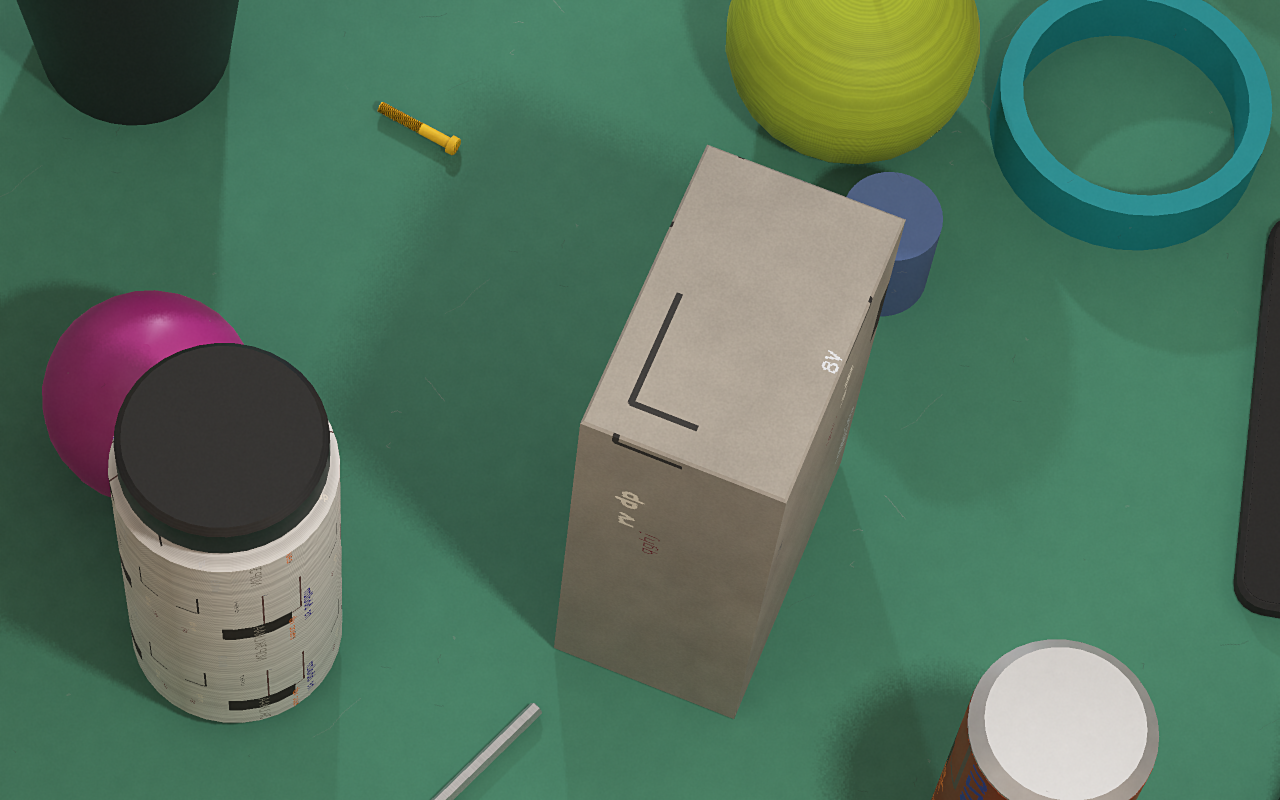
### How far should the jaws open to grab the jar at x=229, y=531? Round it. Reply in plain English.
The jar at x=229, y=531: about 6 centimetres.

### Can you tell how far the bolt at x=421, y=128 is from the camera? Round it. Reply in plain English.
That's 124 centimetres.

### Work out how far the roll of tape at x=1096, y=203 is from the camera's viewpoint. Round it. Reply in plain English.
Somewhere near 123 centimetres.

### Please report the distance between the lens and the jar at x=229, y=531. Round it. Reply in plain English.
It's 103 centimetres away.

